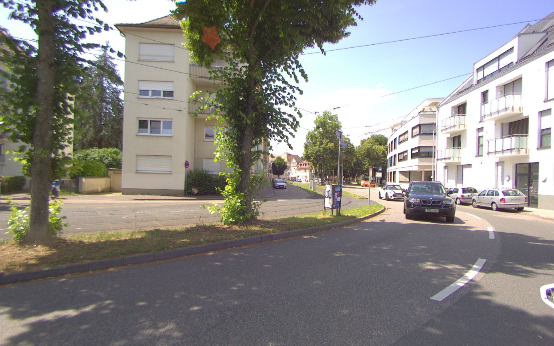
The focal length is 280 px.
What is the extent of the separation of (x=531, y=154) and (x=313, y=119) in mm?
52216

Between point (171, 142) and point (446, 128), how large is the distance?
27052 mm

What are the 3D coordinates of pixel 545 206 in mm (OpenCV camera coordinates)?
(17442, 1943, 18588)

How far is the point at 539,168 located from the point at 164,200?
24.7 m

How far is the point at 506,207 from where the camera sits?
18932 mm

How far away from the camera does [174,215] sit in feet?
39.1

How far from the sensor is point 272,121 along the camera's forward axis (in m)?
9.28

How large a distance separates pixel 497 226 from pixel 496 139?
50.7 ft

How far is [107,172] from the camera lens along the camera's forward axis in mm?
32316

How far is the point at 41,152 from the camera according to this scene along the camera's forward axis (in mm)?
5337

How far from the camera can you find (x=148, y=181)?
23.7 m

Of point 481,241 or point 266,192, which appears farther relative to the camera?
point 266,192

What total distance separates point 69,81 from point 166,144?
19067 mm

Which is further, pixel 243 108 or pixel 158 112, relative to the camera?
pixel 158 112

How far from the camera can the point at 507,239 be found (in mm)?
7477

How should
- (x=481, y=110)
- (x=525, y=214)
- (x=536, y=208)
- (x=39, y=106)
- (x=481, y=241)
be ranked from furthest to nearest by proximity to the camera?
(x=481, y=110) > (x=536, y=208) > (x=525, y=214) > (x=481, y=241) > (x=39, y=106)

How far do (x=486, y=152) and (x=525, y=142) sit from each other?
2872 mm

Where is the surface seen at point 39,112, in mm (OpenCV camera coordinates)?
(-4470, -1123, 5294)

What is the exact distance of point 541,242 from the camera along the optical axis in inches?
287

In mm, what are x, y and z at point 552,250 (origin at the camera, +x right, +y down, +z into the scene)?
(6098, 1628, 6336)

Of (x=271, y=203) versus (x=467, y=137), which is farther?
(x=467, y=137)

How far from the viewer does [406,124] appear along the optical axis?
1752 inches

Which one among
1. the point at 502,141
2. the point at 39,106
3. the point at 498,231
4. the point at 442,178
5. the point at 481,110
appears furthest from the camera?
the point at 442,178
